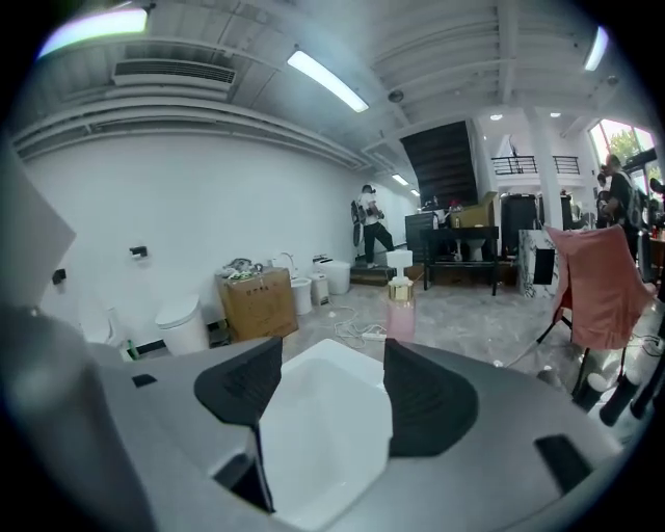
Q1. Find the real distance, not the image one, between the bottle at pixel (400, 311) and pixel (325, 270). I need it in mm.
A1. The distance is about 2241mm.

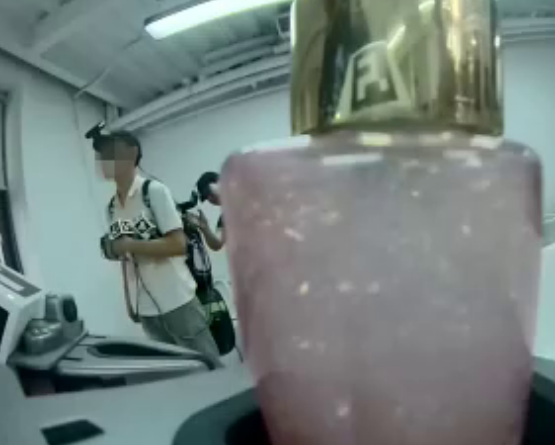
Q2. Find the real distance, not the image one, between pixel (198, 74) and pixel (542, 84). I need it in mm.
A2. The distance is about 4009mm.

